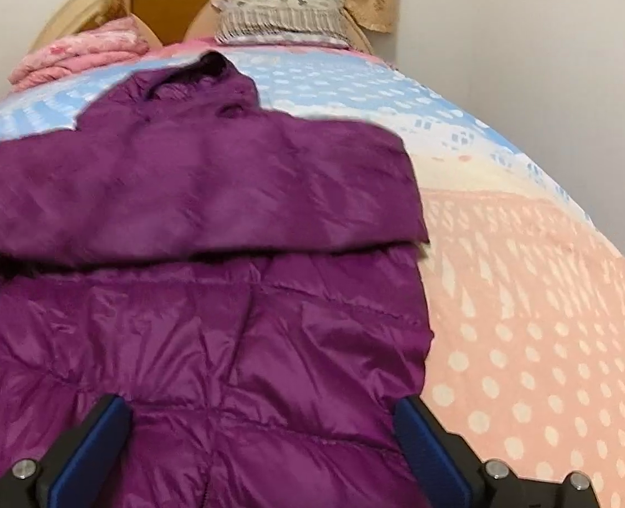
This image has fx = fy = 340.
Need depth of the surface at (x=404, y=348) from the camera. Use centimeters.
11.9 centimetres
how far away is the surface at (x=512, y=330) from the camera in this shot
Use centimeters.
15.2 centimetres
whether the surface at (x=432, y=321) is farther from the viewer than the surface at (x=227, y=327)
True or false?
true
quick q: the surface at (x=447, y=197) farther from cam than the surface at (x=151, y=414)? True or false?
true
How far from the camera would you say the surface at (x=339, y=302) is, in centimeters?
13.2 centimetres
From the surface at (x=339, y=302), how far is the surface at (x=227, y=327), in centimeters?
4.4 centimetres
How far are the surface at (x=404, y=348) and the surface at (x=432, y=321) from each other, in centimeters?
4.0 centimetres
